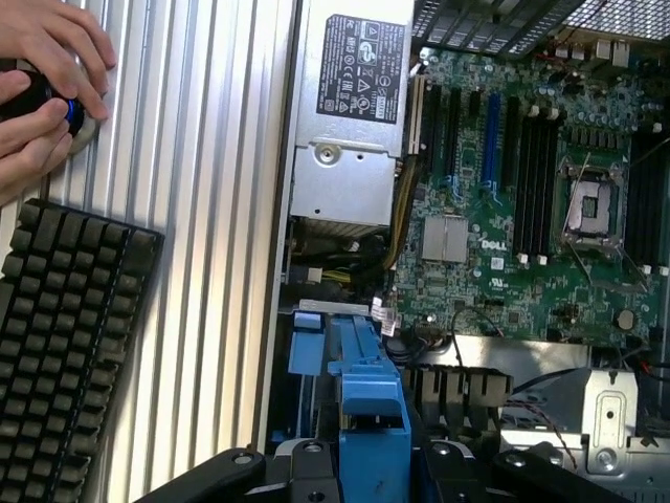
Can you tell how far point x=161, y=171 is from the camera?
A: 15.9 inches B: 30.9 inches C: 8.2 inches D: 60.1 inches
A
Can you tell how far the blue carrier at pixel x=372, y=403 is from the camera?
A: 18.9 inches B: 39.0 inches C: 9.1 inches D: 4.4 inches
D
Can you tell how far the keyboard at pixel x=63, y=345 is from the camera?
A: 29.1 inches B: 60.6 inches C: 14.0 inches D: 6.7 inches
C
